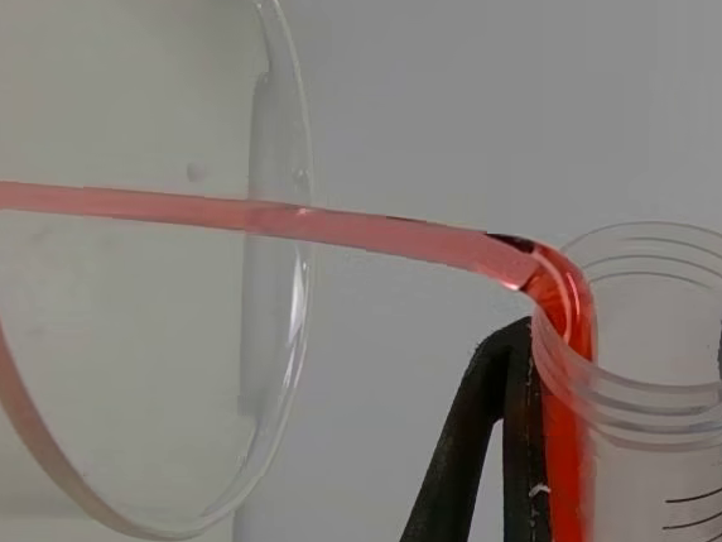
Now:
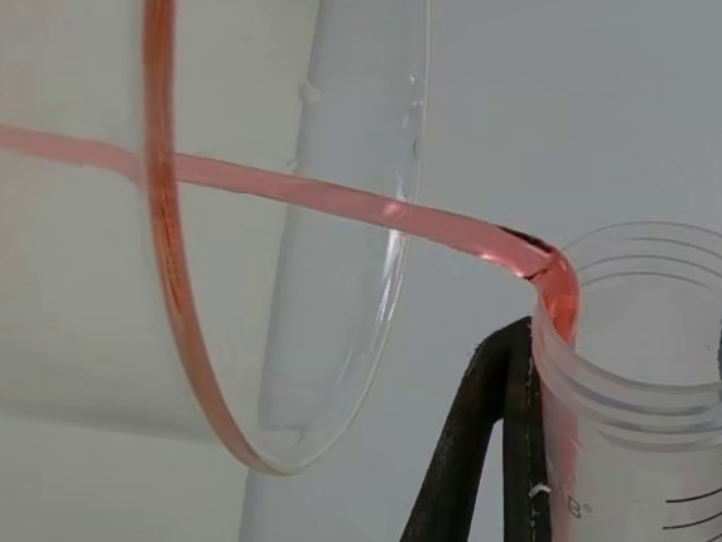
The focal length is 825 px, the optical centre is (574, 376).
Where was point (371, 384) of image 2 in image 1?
[343, 445]
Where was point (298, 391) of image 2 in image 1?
[272, 460]
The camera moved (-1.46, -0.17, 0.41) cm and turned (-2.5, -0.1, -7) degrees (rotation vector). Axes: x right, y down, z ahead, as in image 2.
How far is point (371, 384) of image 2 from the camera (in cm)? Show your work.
Match in image 1: (343, 445)
Lens distortion: small
Corrected for the turn = (343, 445) rotated by (2.5, 0.1, 7) degrees = (341, 380)
Shift in x = 341 - 371 = -30 px
Pixels from centre = 341 - 574 = -233 px
Depth = (focal length * move right - pixels from centre * move ahead) / shift = (825 * (-1.46) - (-233) * 0.41) / (-30) = (-1204.5 - (-95.53)) / (-30) = -1108.97 / (-30) = 37.0 cm
